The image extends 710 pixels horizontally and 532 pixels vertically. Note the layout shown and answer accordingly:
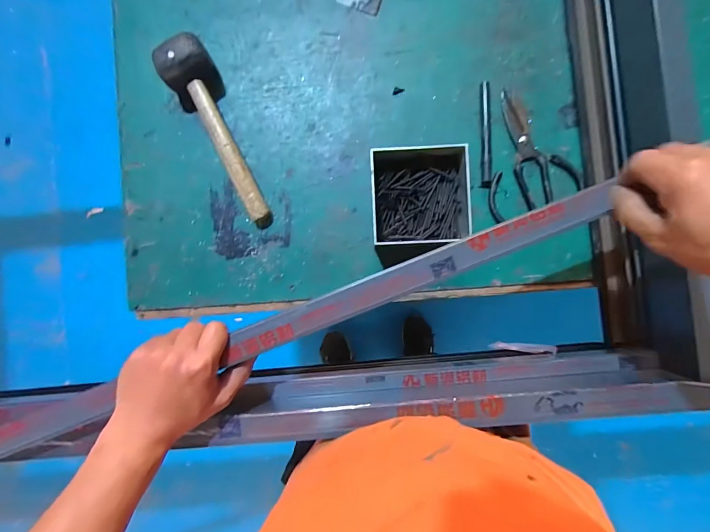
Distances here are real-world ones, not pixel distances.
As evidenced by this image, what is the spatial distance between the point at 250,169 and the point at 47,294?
1.197 m

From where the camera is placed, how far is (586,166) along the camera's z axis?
50.5 cm

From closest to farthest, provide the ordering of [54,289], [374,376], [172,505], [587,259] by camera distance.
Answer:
[374,376] < [587,259] < [172,505] < [54,289]

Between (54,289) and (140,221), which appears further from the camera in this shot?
(54,289)

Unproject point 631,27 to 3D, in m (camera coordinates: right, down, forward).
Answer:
(0.319, -0.276, 0.430)

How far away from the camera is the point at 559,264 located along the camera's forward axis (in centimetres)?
50.5

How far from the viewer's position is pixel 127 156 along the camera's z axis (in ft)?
1.747

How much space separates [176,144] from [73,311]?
1.128m

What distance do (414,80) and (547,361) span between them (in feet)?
1.349

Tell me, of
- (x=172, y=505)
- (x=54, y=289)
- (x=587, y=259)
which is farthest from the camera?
(x=54, y=289)

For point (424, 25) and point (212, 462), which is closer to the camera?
point (424, 25)

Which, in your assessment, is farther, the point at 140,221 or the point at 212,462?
the point at 212,462

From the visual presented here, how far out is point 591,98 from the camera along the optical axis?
0.500 m

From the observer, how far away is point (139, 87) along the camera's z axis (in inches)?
21.50

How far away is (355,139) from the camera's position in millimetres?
526

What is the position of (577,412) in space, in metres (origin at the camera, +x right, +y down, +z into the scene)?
(0.231, 0.152, 0.386)

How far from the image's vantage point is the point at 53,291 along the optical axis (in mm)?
1311

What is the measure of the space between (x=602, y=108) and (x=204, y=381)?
578mm

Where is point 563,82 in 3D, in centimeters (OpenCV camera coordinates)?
(28.6, -25.2, 51.2)

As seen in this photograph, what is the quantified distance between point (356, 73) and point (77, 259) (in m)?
1.354

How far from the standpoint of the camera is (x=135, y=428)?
0.333m

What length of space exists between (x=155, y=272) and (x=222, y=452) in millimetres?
1020

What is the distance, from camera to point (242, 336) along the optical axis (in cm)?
38.0
